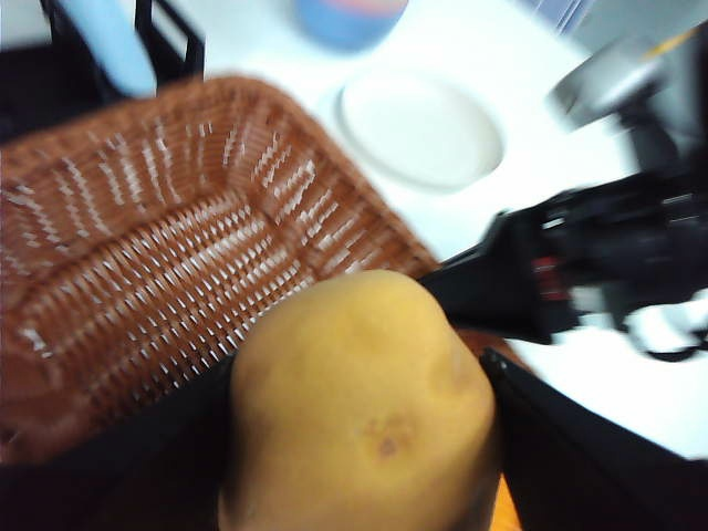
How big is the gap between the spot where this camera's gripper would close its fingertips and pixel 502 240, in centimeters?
13.3

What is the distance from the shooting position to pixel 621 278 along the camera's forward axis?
0.715ft

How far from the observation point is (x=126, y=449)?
0.273 feet

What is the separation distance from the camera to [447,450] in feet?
0.31

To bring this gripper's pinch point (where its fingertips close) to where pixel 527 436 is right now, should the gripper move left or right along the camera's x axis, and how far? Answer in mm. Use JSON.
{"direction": "right", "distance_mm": 32}

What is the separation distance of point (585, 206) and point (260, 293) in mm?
197

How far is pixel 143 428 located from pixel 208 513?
31 millimetres

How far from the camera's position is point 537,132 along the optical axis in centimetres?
69.2

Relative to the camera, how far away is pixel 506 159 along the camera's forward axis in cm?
63.5

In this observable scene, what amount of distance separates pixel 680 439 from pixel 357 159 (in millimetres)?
420

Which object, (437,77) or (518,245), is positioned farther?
(437,77)

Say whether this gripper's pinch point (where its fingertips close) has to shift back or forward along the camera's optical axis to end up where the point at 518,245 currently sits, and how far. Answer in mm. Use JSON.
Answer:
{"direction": "forward", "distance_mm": 104}

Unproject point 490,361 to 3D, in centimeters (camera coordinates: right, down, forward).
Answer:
(3.1, 2.3, 12.3)

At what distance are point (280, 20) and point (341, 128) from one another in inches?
8.49

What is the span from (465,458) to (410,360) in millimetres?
21

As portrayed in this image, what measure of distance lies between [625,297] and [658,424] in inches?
13.18

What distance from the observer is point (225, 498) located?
0.341ft

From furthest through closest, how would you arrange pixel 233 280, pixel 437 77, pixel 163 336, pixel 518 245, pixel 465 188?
1. pixel 437 77
2. pixel 465 188
3. pixel 233 280
4. pixel 163 336
5. pixel 518 245

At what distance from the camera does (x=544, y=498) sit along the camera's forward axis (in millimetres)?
97

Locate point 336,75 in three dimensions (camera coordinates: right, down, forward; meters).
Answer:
(-0.032, -0.240, 0.634)

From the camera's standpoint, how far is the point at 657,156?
0.754 feet

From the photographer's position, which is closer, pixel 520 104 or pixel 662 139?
pixel 662 139

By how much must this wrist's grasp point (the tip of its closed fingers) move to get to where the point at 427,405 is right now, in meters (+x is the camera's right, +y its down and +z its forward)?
(0.011, -0.003, -0.028)

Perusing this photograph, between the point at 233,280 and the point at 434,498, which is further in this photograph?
the point at 233,280

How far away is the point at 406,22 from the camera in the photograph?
763 millimetres

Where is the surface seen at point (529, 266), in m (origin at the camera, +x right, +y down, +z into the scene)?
(0.075, 0.000, 0.225)

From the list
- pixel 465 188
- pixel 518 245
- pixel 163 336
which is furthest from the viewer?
pixel 465 188
